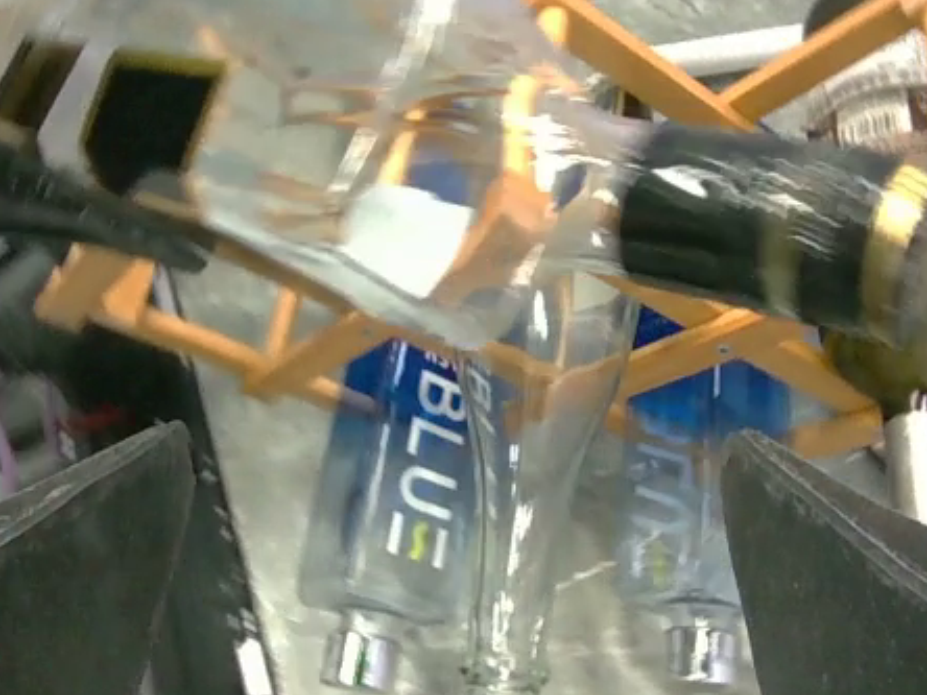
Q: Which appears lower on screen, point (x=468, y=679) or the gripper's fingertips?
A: point (x=468, y=679)
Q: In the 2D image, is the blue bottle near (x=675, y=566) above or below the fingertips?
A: below
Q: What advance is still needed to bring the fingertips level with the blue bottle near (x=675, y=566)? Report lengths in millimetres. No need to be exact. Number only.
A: 95
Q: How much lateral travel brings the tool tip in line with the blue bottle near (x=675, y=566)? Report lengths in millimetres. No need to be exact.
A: right 87
